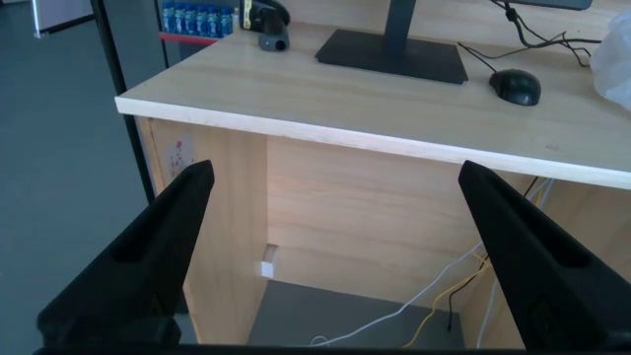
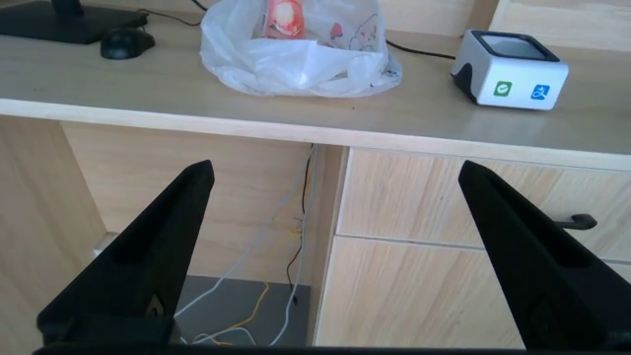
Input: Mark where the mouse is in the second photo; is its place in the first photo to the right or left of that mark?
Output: Right.
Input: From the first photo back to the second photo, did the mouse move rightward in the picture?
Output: No.
